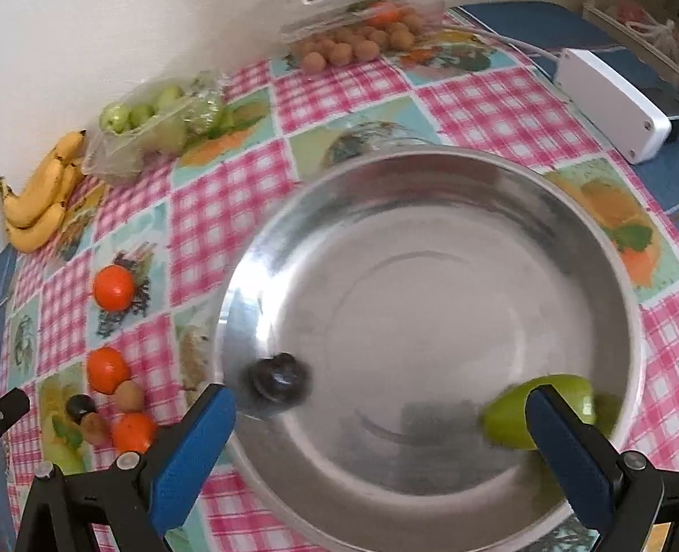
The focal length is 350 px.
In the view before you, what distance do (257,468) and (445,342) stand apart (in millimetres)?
121

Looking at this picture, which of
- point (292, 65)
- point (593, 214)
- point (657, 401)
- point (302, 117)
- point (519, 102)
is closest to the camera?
point (657, 401)

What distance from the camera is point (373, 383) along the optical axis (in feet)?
0.596

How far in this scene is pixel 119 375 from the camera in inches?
8.44

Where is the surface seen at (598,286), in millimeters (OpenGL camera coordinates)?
(139, -4, -147)

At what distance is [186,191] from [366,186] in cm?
18.1

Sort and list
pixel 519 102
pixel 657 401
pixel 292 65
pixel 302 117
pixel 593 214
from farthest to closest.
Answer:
pixel 292 65 > pixel 302 117 > pixel 519 102 > pixel 593 214 > pixel 657 401

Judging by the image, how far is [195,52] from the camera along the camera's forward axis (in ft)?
1.156

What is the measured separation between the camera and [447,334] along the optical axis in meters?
0.181

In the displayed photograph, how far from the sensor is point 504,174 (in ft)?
0.597

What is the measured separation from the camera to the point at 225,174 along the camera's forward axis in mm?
286

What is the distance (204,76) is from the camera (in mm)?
289

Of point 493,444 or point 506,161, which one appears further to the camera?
point 506,161

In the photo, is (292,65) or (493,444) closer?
(493,444)

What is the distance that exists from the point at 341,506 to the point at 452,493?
0.188 feet

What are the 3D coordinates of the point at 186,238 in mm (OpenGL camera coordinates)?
(-129, 32, -268)

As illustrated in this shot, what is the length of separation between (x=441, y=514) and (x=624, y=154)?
0.289 metres

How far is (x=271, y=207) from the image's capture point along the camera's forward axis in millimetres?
255

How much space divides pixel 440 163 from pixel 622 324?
142mm

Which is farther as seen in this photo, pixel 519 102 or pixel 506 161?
pixel 519 102

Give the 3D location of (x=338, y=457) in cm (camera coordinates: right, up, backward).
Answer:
(-0.3, -9.8, -16.9)

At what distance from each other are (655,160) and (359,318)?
27.9cm

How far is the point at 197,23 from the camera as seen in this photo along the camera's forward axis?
1.052ft
